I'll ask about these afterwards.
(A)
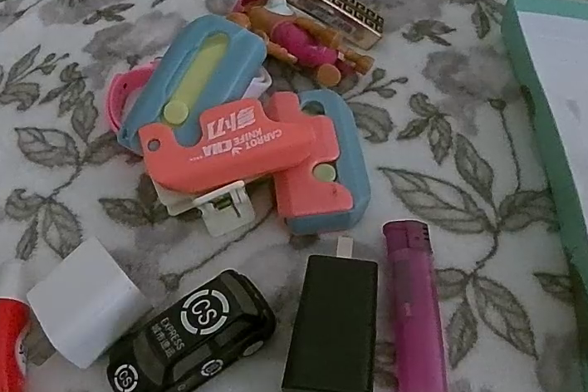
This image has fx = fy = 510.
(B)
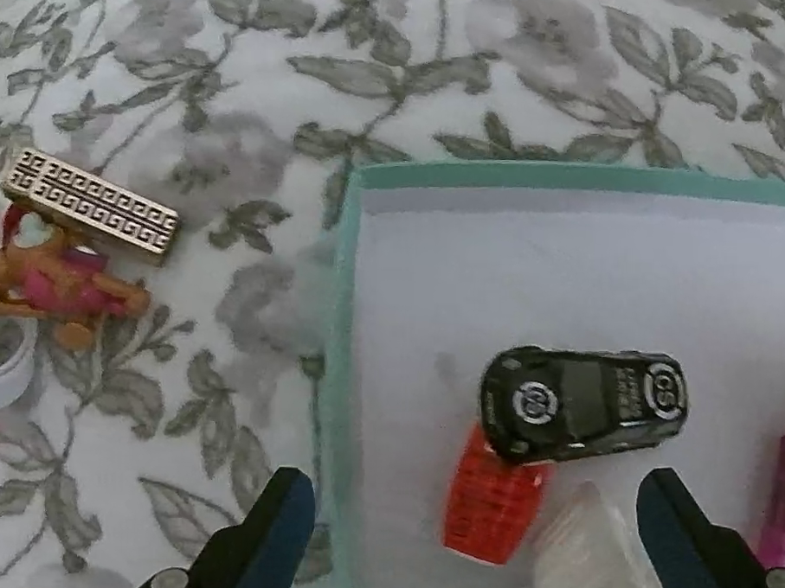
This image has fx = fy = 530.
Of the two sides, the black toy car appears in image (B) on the right.
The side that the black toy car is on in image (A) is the left.
